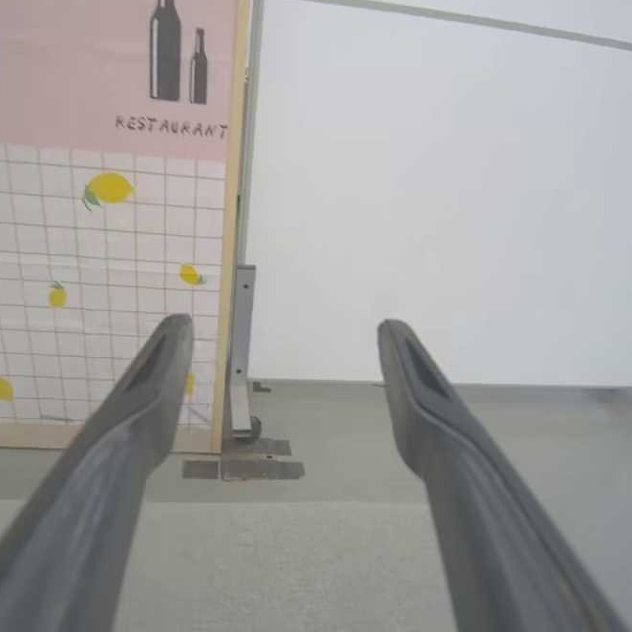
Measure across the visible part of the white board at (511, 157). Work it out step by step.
True span ≈ 77.1 cm
Opposite edges: (483, 381), (527, 34)
Apparent span = sqrt((527 - 483)^2 + (381 - 34)^2) = 350 px
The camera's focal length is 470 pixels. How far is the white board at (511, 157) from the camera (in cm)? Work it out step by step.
Distance from the camera = focal length * true span / apparent span = 470 * 77.1 / 350 = 103.5 cm
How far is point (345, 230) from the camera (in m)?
0.99
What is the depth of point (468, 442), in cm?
7.4
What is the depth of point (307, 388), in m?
1.20
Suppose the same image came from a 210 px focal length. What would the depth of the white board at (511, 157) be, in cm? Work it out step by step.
Distance from the camera = focal length * true span / apparent span = 210 * 77.1 / 350 = 46.3 cm
